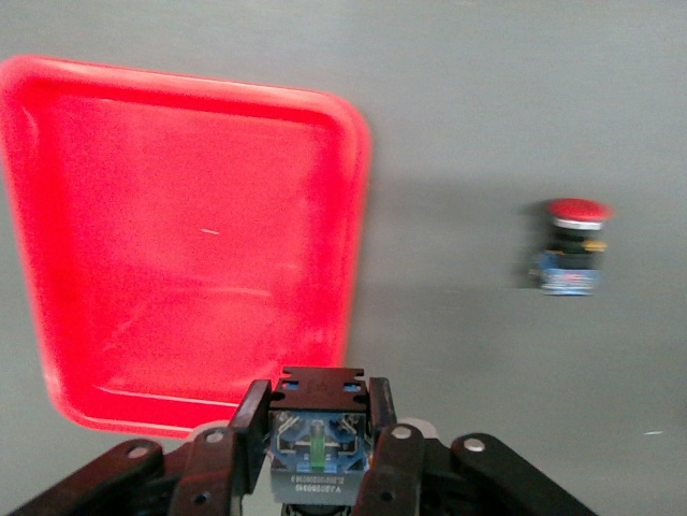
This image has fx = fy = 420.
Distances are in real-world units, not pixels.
What distance separates point x=106, y=438 from point x=38, y=153?
Answer: 0.306 metres.
Are the camera and point x=13, y=335 separated by more than 0.2 metres?
Answer: Yep.
Find the depth of point x=336, y=402.
Answer: 0.144 metres.
